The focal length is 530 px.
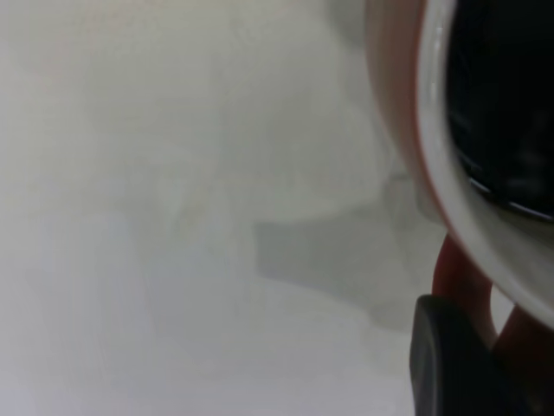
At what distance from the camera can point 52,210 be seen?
212 millimetres

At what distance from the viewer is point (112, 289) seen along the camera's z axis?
22.0 centimetres

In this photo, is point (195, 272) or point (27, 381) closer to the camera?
point (195, 272)

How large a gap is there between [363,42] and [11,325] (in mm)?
195

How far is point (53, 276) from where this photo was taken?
0.225 m

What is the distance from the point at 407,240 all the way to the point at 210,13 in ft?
0.327

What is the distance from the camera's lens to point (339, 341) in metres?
0.205

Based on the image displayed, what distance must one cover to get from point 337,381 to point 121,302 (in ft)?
0.309

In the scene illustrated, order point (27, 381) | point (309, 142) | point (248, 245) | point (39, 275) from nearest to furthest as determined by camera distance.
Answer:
point (309, 142) → point (248, 245) → point (39, 275) → point (27, 381)

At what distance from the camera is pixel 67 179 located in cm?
20.5

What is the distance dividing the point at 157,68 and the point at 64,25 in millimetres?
35

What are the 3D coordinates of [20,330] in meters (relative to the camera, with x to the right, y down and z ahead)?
(-0.118, 0.052, 0.241)

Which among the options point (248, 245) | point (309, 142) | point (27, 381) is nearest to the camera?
point (309, 142)

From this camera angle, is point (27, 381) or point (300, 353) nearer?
point (300, 353)

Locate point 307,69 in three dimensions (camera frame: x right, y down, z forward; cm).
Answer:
(0.8, -4.6, 17.0)

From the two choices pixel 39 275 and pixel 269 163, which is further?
pixel 39 275

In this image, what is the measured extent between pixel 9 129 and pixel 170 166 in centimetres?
6.5

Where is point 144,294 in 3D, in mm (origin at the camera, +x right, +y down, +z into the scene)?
(-57, 33, 218)

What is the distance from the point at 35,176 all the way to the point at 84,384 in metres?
0.099

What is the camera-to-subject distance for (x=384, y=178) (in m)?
0.178

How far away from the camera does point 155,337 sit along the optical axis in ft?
0.737

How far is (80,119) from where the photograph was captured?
19.4cm

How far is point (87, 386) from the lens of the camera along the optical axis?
0.802 ft
